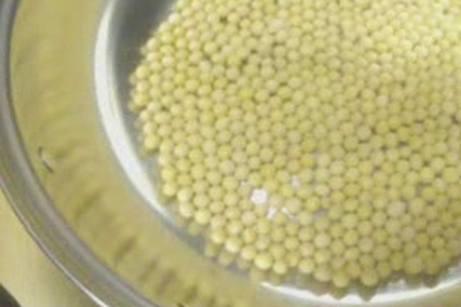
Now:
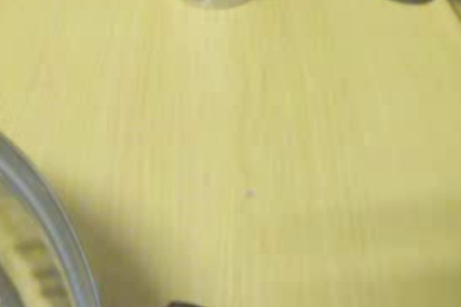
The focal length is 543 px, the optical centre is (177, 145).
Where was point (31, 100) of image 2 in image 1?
out of view
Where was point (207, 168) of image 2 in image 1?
out of view
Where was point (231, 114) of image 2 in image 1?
out of view
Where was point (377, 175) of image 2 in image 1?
out of view
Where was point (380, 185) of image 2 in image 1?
out of view
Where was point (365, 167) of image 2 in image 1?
out of view
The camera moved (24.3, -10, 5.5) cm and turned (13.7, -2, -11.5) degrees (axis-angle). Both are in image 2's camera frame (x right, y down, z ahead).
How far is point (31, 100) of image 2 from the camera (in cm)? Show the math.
In image 1: out of view, so can't triangulate
Depth by eye ≈ 32.1 cm
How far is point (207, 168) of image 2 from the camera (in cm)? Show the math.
In image 1: out of view, so can't triangulate
Depth by eye ≈ 27.9 cm
